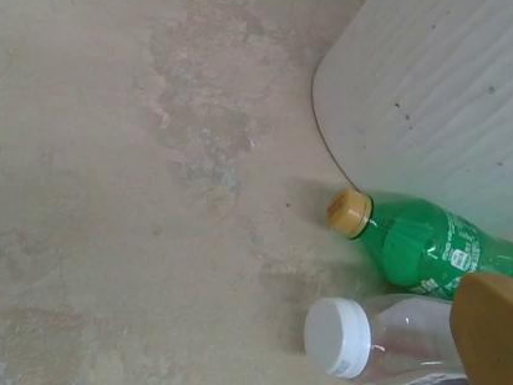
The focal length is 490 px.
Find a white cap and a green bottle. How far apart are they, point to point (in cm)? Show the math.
White cap: at (338, 337), depth ≈ 25.3 cm
Green bottle: at (423, 247), depth ≈ 31.0 cm
Gap across the image ≈ 7.8 cm
Depth gap = 31.0 − 25.3 = 5.7 cm
Straight-line distance = √(gap across the image² + depth gap²) = √(7.8² + 5.7²) = 9.7 cm
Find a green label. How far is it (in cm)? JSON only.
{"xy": [457, 257], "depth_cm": 30.8}
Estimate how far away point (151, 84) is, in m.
0.37
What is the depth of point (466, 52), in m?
0.28
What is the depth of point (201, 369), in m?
0.26
